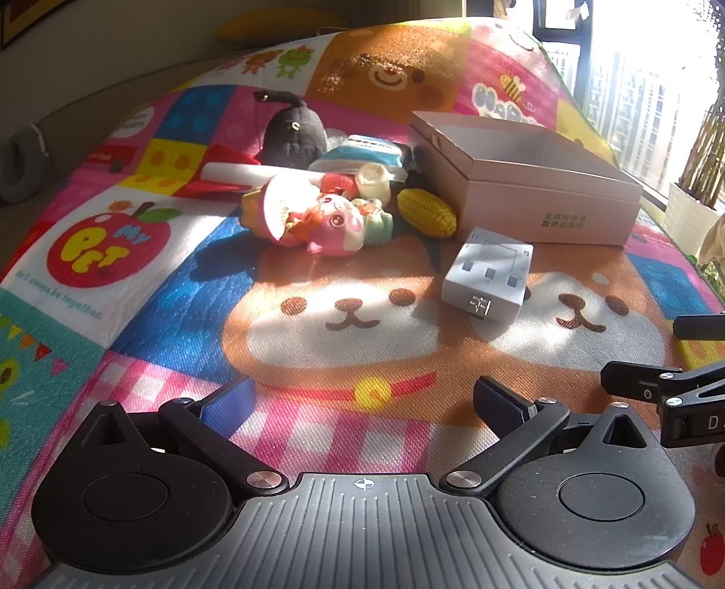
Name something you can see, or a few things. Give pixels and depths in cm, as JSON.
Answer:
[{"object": "black plush", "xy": [292, 132], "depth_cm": 30.9}, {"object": "white tube", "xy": [236, 175], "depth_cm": 29.7}, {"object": "blue-white packet", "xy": [363, 152], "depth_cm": 29.4}, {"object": "cream bottle", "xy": [374, 181], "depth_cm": 25.5}, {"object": "pink pig figurine", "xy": [338, 222], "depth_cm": 21.7}, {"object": "colourful cartoon mat", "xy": [345, 326], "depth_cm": 18.8}]

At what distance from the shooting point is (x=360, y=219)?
22.5cm

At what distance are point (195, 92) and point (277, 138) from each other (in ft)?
0.695

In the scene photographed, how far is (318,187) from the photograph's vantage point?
0.286m

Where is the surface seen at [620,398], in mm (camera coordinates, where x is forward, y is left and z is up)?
(144, -144, -55)

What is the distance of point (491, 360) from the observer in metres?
0.170

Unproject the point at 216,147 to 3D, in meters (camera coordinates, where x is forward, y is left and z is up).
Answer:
(0.360, 0.180, 0.186)

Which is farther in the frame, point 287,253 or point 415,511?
point 287,253

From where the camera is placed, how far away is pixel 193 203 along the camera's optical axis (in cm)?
31.3

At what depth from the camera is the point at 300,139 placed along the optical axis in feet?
1.027

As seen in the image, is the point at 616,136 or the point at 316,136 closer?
the point at 316,136

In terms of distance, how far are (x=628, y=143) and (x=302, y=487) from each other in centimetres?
280.5

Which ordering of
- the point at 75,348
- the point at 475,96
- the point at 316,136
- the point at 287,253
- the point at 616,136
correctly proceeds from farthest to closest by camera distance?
the point at 616,136 > the point at 475,96 > the point at 316,136 > the point at 287,253 > the point at 75,348

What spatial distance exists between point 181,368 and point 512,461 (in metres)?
0.163

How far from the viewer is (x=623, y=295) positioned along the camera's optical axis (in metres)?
0.213

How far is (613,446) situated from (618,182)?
270 millimetres

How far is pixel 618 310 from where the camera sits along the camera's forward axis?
0.655ft

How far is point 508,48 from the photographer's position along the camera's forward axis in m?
0.405
